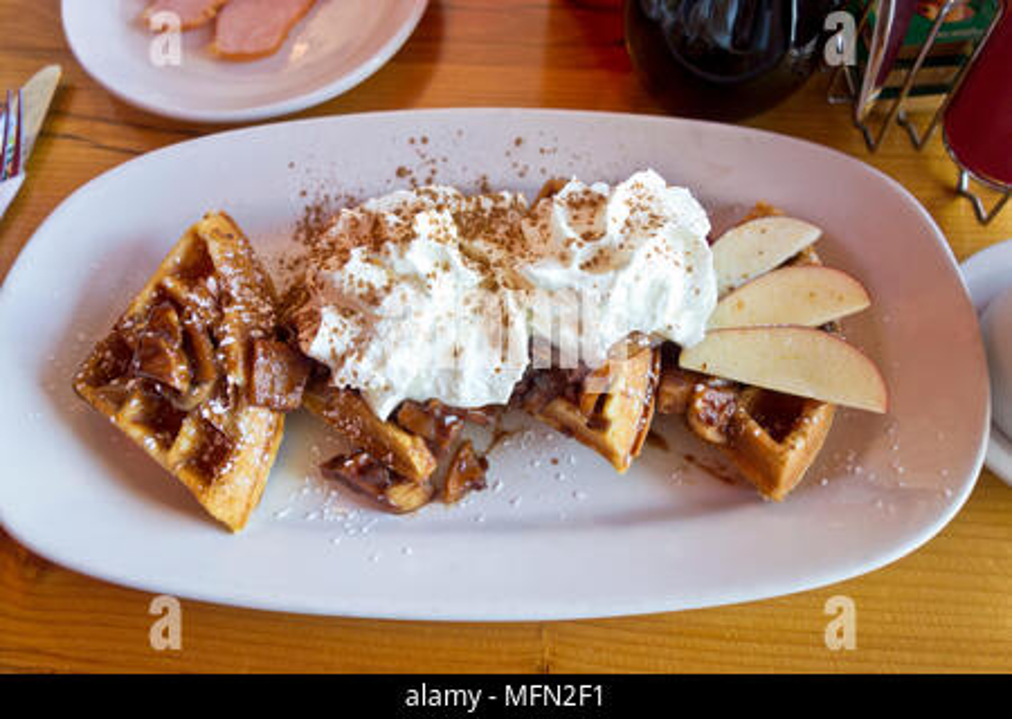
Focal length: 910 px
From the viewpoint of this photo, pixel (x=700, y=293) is 305mm away.
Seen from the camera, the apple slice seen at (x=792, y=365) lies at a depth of 308mm.
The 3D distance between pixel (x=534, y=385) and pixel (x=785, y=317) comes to 91mm.
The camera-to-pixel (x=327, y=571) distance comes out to 298mm.
